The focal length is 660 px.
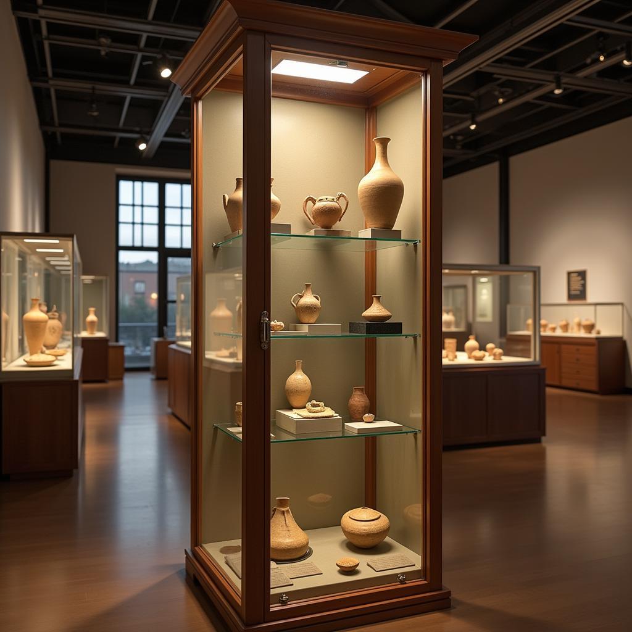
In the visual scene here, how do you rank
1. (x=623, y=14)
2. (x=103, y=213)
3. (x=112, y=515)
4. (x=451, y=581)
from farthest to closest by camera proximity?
(x=103, y=213)
(x=623, y=14)
(x=112, y=515)
(x=451, y=581)

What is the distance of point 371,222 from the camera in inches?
121

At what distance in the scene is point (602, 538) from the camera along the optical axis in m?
4.02

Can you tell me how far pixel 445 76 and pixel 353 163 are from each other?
647 cm

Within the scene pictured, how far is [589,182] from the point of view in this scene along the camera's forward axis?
474 inches

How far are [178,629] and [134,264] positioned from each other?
13.5 m

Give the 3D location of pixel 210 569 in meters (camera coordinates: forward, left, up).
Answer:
(3.07, 0.49, -1.18)

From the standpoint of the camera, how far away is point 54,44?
9750 millimetres

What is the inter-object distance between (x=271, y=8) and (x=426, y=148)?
2.92 ft

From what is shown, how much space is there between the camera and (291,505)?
133 inches

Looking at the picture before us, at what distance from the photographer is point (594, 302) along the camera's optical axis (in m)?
11.8

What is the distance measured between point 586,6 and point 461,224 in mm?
9255

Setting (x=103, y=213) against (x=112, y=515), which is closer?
(x=112, y=515)

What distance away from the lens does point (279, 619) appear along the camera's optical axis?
263cm

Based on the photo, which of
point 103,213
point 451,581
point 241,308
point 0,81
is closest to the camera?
point 241,308

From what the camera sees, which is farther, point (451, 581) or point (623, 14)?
point (623, 14)

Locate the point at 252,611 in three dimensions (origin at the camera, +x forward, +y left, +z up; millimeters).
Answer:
(2584, 251, -1164)

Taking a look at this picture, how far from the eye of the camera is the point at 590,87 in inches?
401

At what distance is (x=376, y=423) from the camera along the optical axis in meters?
3.17

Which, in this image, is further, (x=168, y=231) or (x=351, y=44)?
(x=168, y=231)

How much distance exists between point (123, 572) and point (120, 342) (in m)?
12.5

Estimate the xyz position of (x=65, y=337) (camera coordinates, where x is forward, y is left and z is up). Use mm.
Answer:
(6074, 2319, -202)

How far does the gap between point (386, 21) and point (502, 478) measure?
400cm
